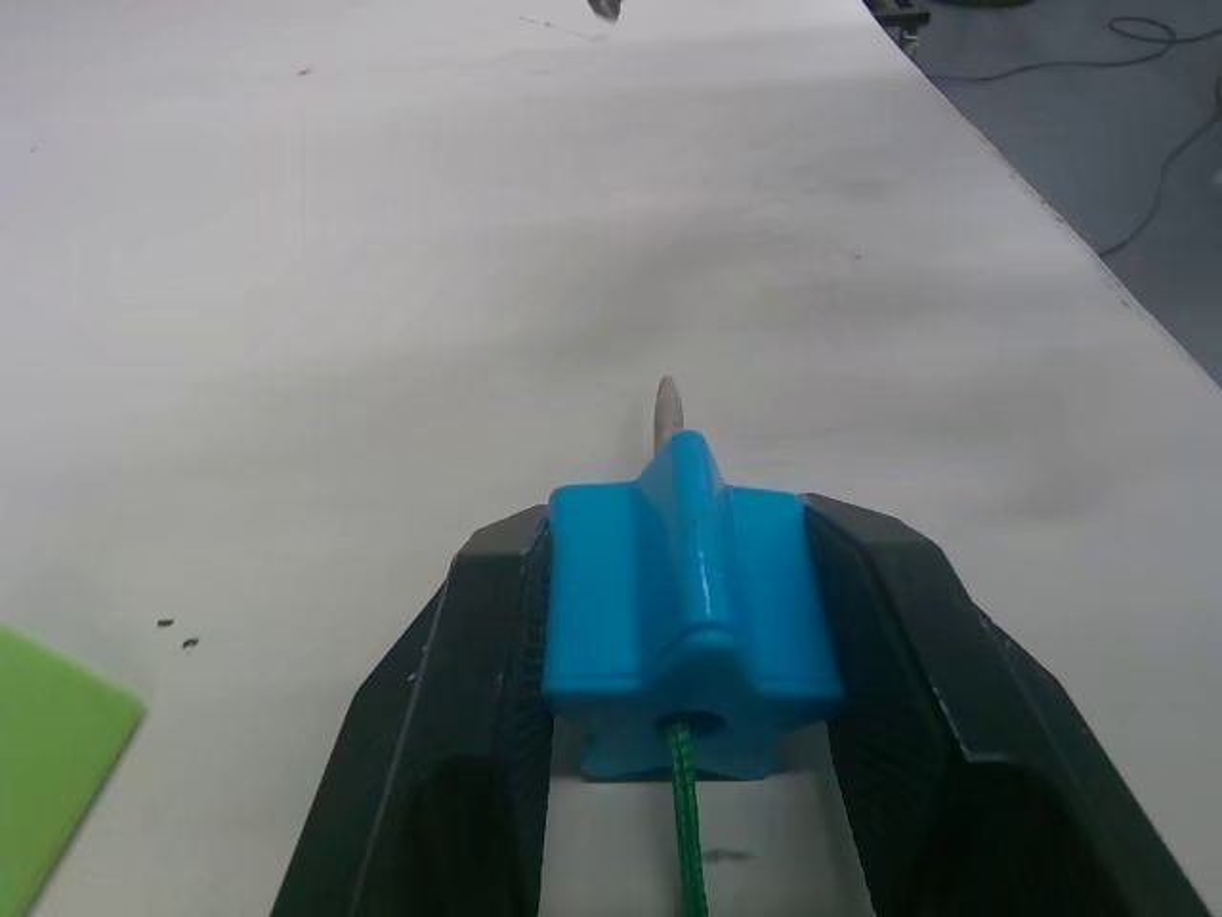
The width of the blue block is 1 inch.
